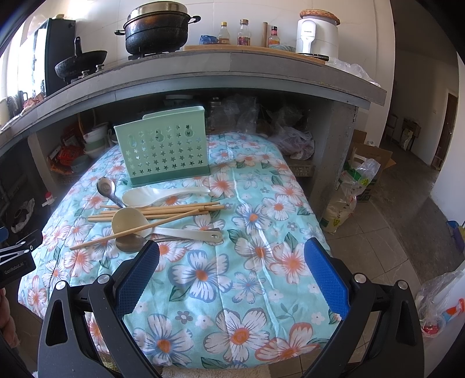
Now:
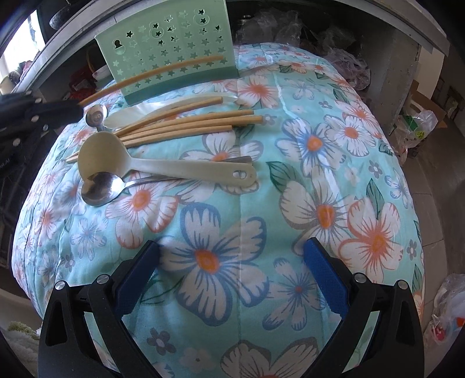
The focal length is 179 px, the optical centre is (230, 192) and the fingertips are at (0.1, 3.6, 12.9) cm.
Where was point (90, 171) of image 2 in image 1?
[120, 230]
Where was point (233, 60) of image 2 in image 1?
[206, 160]
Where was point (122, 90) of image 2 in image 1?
[128, 172]
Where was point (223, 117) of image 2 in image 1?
[202, 205]
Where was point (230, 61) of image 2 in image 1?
[204, 162]
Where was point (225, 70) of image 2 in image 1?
[201, 168]
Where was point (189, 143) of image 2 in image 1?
[186, 220]
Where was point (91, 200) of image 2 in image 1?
[126, 249]
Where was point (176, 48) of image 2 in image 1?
[171, 151]
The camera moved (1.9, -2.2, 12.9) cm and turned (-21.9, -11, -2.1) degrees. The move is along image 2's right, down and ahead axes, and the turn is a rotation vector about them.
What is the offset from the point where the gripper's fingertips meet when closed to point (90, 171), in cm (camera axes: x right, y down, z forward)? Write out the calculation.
Same point in image 1: (120, 230)
Lens distortion: too large to triangulate
Estimated depth ≈ 13.4 cm
Right of the camera ≈ -13.6 cm
Down from the camera ≈ -2.0 cm
From the fingertips = (right, down, depth) − fingertips = (-13.6, -2.0, 13.4) − (0.1, 3.6, 12.9) = (-13.7, -5.6, 0.5) cm
Between the fingers? no
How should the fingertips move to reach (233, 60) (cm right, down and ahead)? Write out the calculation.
Same point in image 1: (206, 160)
Lens distortion: too large to triangulate
Estimated depth ≈ 19.1 cm
Right of the camera ≈ 0.4 cm
Down from the camera ≈ -17.6 cm
From the fingertips = (right, down, depth) − fingertips = (0.4, -17.6, 19.1) − (0.1, 3.6, 12.9) = (0.3, -21.2, 6.2) cm
Between the fingers? no
